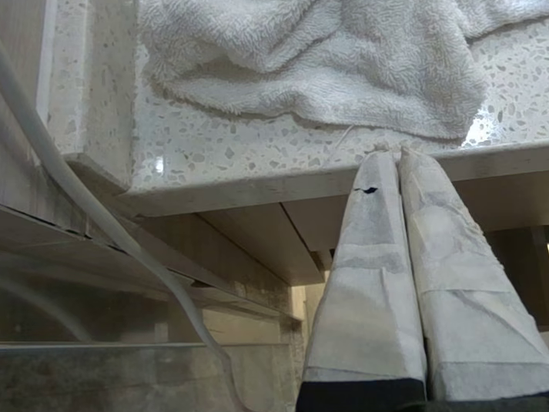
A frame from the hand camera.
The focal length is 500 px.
**Is point (43, 222) further away from the camera than point (281, 354)?**
No.

**How far apart, point to point, are point (287, 198) and the towel @ (352, 13)?**
Estimated: 8.7 centimetres.

**Tell me the distance from the camera to point (298, 179).**
It's 21.3 centimetres away.

**How far does point (446, 120) lie from the point of view of this shot?**
19.6 centimetres or so.

